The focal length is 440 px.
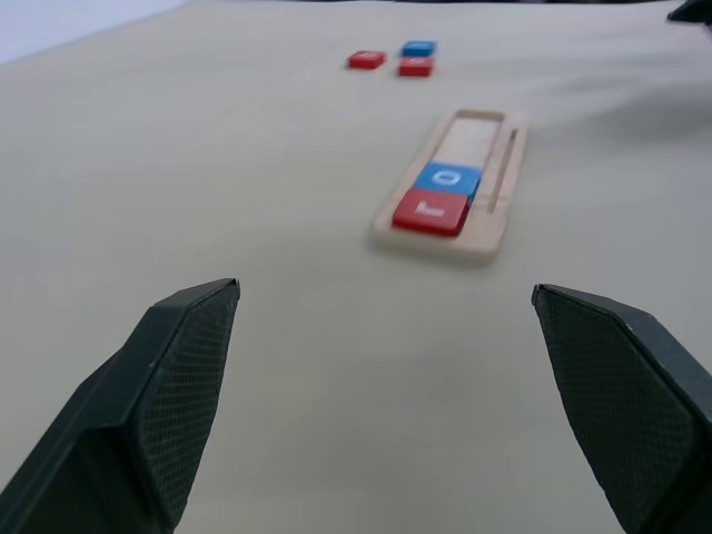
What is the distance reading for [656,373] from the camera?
62 millimetres

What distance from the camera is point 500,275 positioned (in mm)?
177

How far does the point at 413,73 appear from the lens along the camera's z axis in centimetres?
38.8

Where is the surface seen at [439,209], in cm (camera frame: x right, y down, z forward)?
(3.7, -2.8, 19.7)

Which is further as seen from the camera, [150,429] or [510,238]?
[510,238]

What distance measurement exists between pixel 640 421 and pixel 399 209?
0.144 metres

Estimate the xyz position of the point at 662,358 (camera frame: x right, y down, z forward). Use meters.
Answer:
(0.045, 0.013, 0.064)

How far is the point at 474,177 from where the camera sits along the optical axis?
219 mm

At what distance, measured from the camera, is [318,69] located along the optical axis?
16.63 inches

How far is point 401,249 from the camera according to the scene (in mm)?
195

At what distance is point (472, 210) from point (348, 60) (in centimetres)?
28.5

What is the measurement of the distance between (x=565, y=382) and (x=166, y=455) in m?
0.073

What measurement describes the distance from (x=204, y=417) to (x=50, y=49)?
0.657 meters

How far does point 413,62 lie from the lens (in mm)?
394

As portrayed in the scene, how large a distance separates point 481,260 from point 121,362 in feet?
0.492

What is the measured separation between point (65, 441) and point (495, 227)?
0.575 feet

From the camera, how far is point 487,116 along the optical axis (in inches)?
11.54

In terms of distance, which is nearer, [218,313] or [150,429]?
[150,429]

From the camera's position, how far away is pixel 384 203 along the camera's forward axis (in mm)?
226

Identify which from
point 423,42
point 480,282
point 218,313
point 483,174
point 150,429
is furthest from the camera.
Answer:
point 423,42

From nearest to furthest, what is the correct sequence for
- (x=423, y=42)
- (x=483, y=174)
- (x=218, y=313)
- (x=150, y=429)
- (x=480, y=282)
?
(x=150, y=429) → (x=218, y=313) → (x=480, y=282) → (x=483, y=174) → (x=423, y=42)

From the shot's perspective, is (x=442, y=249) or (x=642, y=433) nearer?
(x=642, y=433)

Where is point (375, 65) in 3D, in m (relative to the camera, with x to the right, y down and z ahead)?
(0.017, -0.195, 0.411)
